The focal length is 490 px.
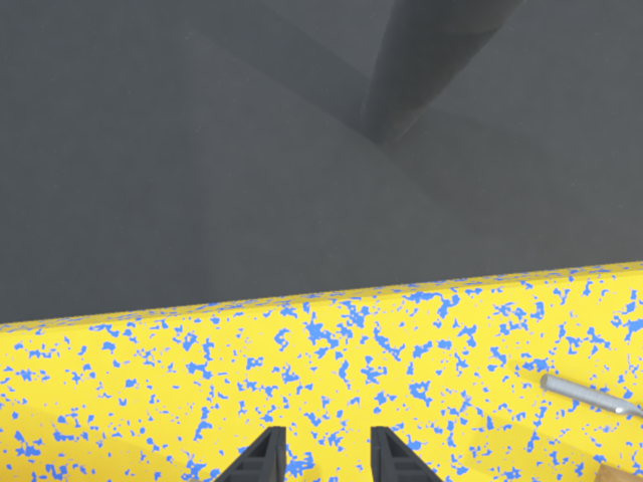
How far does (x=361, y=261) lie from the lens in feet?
2.988

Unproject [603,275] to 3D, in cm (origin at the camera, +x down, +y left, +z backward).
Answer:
(1.6, -13.2, -22.8)

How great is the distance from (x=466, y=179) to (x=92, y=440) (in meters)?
0.792

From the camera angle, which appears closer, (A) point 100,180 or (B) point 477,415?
(B) point 477,415

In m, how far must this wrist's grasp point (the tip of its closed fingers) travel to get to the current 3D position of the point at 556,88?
0.913

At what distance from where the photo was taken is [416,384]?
232mm

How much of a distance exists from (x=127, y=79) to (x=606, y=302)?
89.5 cm

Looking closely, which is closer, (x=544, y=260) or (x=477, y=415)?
(x=477, y=415)

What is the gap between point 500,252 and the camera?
2.970 ft

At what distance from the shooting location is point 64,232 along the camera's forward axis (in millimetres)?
918

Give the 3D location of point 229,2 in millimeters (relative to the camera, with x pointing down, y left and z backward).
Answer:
(-435, 168, -889)

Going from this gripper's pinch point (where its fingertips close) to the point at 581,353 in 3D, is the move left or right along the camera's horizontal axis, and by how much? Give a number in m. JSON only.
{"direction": "right", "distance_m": 0.120}

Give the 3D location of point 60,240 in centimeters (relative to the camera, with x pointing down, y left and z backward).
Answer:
(-0.1, 49.1, -91.9)

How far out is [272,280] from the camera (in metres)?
0.916

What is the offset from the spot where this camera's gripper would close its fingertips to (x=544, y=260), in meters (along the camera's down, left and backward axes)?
(-0.028, -0.410, -0.751)

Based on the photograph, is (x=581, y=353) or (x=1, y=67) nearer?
(x=581, y=353)

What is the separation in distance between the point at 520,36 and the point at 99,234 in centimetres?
85.6

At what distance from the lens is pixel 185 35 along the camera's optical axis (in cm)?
89.4

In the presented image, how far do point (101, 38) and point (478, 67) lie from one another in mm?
692

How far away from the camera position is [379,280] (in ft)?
2.993

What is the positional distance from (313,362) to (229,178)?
0.717 m

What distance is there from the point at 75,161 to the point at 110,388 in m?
0.795

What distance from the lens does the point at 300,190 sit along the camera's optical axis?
35.66 inches

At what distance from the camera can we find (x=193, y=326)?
0.232 metres
